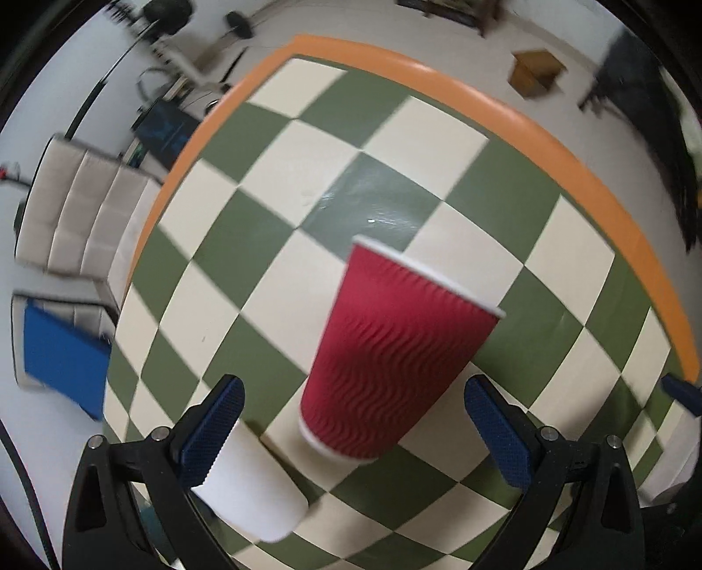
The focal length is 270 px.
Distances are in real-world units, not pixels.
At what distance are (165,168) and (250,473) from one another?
4.415 feet

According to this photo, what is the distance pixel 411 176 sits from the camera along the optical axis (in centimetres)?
18.4

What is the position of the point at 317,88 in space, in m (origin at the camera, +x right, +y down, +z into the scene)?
(-0.034, -0.203, 0.201)

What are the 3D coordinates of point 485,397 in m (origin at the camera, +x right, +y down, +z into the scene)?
(0.055, 0.041, 0.096)

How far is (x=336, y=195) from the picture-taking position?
0.194 metres

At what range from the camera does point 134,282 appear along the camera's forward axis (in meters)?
0.236

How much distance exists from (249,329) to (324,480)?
14.3cm

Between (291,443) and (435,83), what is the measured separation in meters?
0.342

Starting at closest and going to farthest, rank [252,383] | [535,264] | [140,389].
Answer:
[535,264] < [252,383] < [140,389]

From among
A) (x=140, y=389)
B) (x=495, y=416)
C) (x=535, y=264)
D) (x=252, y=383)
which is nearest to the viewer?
(x=495, y=416)

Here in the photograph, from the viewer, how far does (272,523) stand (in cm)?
15.3

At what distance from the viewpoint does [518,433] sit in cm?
6.9

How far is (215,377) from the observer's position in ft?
0.687

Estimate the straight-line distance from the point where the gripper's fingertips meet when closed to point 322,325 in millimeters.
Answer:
67

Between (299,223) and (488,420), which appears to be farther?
(299,223)

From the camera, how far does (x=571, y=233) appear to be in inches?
6.22

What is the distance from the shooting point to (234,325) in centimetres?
20.6

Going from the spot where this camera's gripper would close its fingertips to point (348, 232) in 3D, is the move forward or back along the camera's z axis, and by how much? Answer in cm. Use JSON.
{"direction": "forward", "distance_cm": 6.1}

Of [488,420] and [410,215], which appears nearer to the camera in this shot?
[488,420]

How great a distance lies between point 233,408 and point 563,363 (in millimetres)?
222

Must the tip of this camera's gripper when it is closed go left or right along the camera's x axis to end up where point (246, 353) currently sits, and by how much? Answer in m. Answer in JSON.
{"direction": "left", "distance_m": 0.086}

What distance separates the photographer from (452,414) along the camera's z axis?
6.81 inches

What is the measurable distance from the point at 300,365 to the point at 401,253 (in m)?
0.110

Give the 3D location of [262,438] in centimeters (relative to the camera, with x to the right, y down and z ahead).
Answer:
(-7.8, 12.1, 20.0)

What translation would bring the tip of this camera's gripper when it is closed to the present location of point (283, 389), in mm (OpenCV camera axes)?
(-54, 36, 66)

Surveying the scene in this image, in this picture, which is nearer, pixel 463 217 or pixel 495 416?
pixel 495 416

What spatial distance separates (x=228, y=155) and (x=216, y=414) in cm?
23.5
